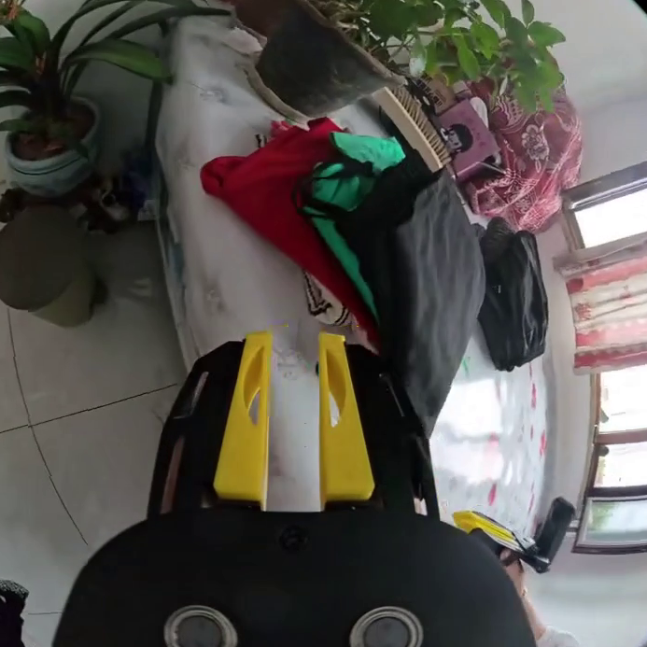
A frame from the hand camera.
Question: How much more remote from the camera is the surface at (490, 217) than the surface at (479, 440)?
Answer: 33.4 cm

Question: Estimate the distance that separates the surface at (513, 271) and the surface at (490, 217).
Answer: 44.6 cm

Question: Camera distance of the surface at (365, 117)?
Answer: 46.7 cm

Question: Compute the depth of the surface at (482, 193) in camera coordinates.
Answer: 76.4 cm

